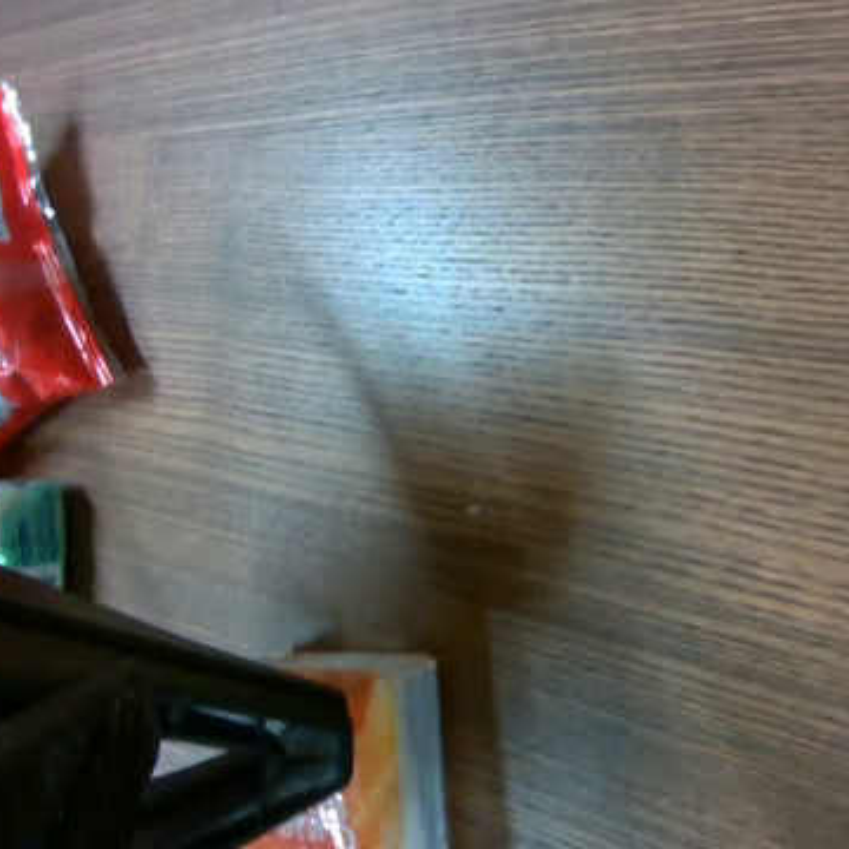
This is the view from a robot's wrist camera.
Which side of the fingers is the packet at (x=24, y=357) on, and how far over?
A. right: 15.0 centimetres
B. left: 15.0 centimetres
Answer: B
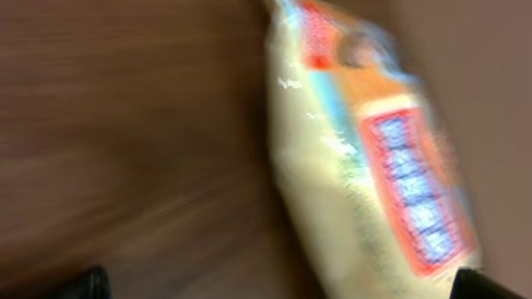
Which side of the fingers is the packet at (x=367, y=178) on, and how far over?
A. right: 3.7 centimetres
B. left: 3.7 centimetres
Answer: A
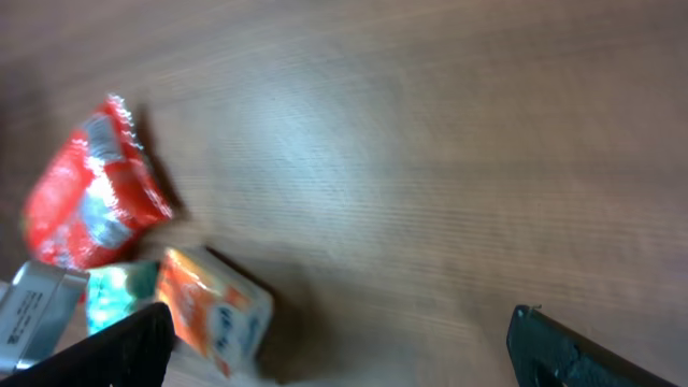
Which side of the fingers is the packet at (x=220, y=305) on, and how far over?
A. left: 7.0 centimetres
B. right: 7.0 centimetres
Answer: A
